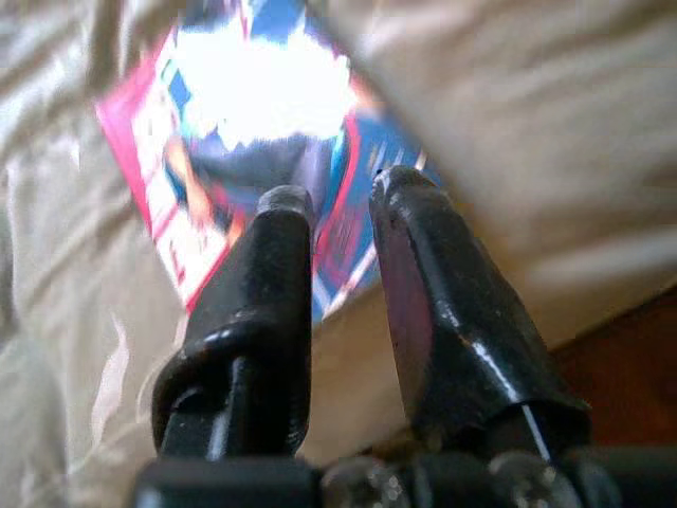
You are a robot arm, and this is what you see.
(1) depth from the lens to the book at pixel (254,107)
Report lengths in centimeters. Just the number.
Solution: 23.7
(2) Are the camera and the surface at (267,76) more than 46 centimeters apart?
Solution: No
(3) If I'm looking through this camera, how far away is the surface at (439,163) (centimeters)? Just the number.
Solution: 20.1
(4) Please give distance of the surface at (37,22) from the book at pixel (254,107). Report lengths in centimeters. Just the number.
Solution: 22.5
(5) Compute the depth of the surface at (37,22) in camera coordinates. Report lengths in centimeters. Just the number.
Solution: 32.6
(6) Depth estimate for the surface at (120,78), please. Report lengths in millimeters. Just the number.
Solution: 284
